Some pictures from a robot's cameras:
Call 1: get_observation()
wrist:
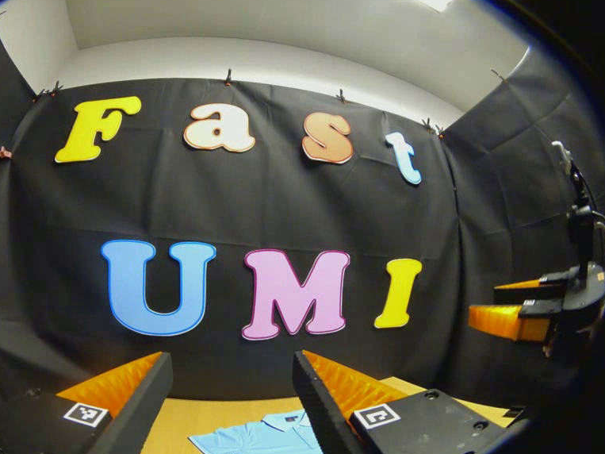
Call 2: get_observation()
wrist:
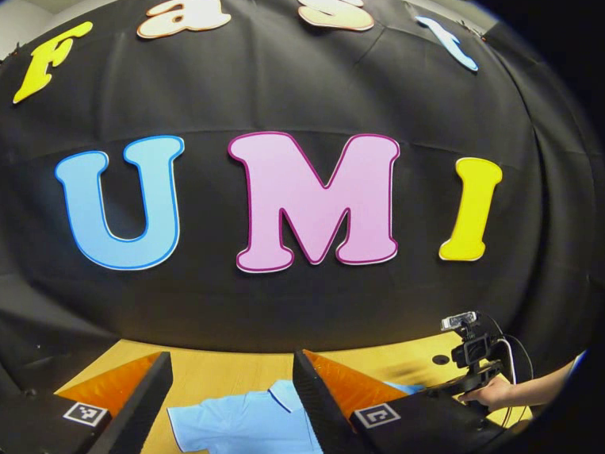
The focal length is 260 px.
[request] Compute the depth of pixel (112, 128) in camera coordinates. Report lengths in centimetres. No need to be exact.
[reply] about 39 centimetres
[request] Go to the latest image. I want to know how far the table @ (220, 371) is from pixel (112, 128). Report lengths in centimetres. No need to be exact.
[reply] about 72 centimetres
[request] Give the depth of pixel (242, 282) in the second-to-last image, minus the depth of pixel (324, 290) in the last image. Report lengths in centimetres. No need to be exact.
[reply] 15 centimetres
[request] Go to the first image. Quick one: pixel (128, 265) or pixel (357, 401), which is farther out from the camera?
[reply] pixel (128, 265)
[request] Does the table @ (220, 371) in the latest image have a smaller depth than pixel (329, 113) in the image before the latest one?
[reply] yes
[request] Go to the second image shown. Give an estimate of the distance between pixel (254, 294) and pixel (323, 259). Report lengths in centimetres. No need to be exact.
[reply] about 17 centimetres
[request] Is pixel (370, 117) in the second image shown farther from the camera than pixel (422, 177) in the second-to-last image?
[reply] no
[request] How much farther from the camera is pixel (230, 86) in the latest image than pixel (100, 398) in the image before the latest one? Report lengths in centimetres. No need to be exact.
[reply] 38 centimetres
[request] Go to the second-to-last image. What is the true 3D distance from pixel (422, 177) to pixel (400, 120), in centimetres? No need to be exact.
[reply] about 37 centimetres
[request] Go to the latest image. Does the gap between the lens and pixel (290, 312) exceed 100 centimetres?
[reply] no
